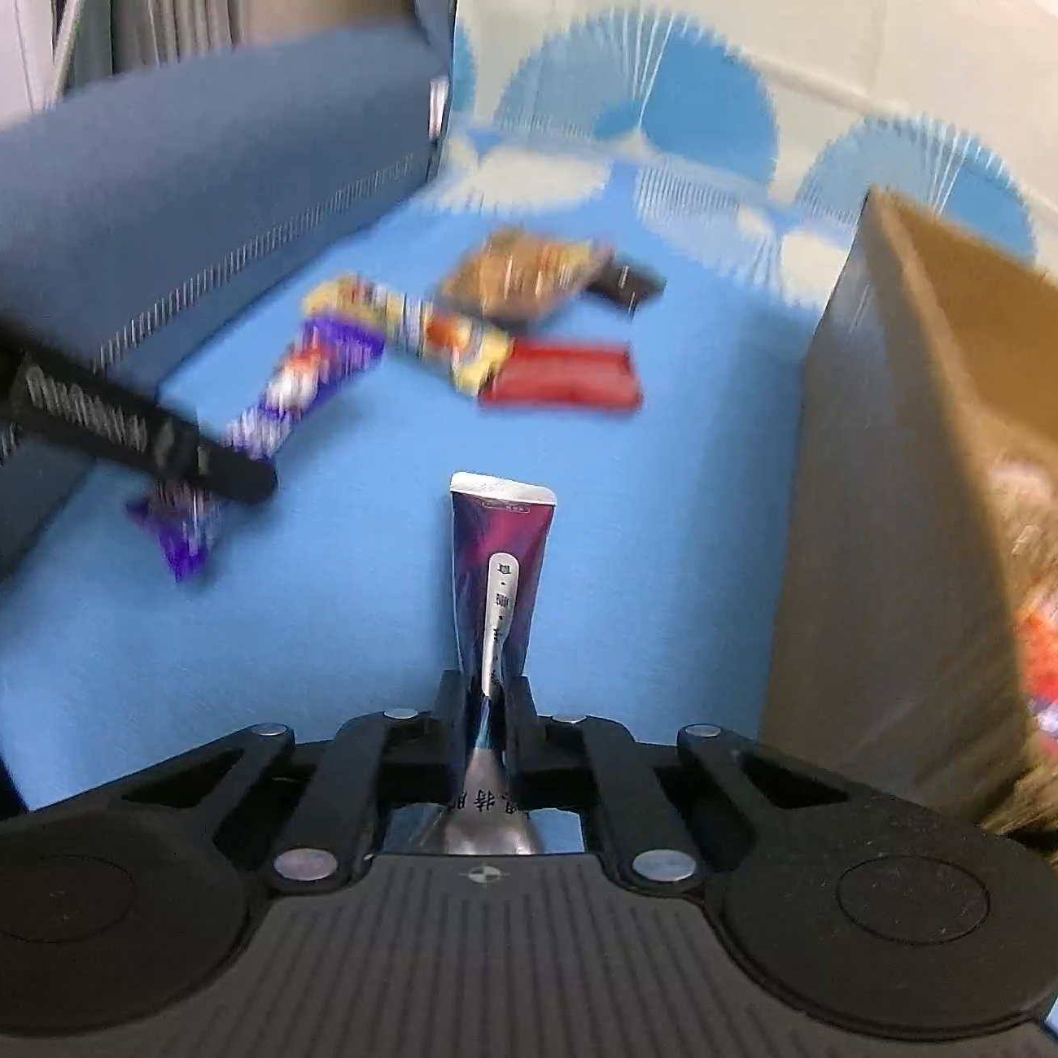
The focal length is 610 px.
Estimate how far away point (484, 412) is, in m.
0.295
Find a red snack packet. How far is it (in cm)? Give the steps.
Position in the image: (544, 373)
Opposite edges: (498, 371), (637, 378)
Apparent span = √((637 − 498)² + (378 − 371)²) = 139 px
Real span ≈ 7.2 cm
Distance from the camera = focal length × real span ÷ apparent span = 610 × 7.2 ÷ 139 = 31.6 cm
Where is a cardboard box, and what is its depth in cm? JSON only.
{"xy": [950, 361], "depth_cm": 12.2}
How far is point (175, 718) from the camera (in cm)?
18.9
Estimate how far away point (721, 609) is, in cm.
23.0
